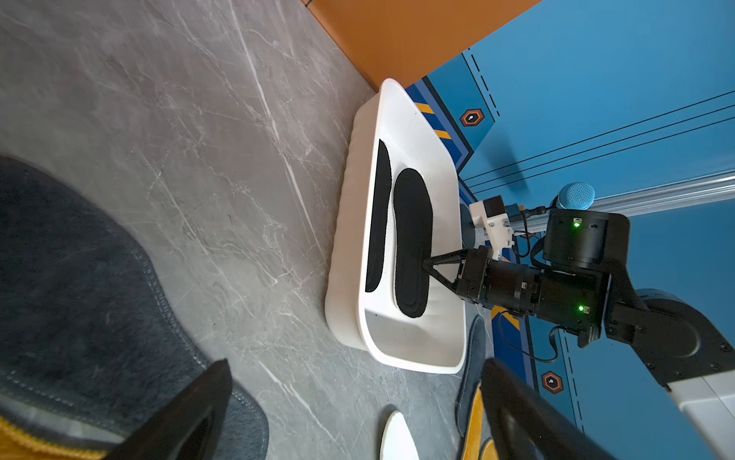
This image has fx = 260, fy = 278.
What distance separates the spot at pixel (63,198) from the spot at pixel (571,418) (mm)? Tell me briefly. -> roughly 912 mm
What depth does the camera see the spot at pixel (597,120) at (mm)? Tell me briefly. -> 516 mm or so.
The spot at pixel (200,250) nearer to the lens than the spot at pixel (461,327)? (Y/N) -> Y.
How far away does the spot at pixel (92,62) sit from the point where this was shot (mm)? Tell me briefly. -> It's about 173 mm away.
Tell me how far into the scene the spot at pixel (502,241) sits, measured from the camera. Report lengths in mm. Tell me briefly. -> I'd say 378 mm.
